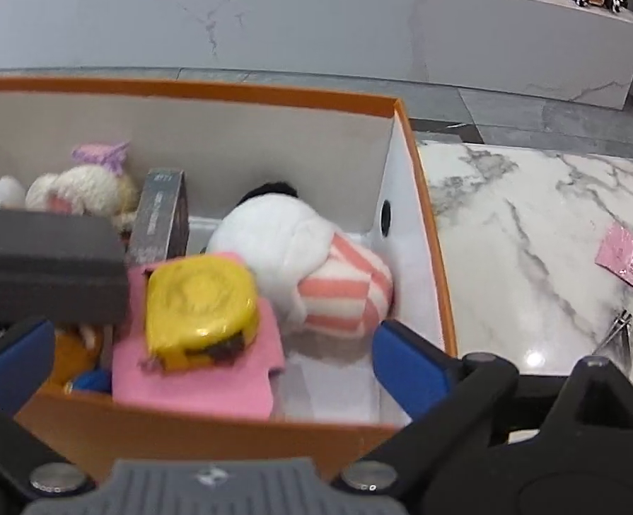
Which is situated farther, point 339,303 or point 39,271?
point 339,303

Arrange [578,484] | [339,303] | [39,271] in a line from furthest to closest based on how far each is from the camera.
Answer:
[339,303]
[39,271]
[578,484]

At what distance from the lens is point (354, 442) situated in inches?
6.71

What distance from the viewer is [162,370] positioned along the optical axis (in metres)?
0.214

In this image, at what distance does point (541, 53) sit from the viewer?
1.362m

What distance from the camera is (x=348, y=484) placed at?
0.061m

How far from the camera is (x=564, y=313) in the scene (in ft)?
1.193

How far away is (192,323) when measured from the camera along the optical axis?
21.7 centimetres

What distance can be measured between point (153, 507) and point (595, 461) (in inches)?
2.24

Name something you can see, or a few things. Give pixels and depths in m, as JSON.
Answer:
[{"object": "crocheted doll", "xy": [83, 189], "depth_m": 0.286}, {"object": "grey case", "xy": [48, 263], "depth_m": 0.194}, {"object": "orange box", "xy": [430, 231], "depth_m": 0.247}, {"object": "dark card box", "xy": [163, 206], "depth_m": 0.310}, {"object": "yellow round tape", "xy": [200, 305], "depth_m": 0.222}]

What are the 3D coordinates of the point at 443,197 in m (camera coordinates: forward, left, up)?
(0.444, -0.111, 0.049)

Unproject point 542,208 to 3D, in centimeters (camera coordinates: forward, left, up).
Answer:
(44.7, -20.8, 3.9)

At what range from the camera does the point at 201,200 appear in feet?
1.191

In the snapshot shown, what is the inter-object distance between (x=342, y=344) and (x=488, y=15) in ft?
4.173

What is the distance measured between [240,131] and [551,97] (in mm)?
1452

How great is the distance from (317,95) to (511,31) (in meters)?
1.257

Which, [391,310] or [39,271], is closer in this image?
[39,271]

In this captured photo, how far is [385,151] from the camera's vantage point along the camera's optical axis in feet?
1.112
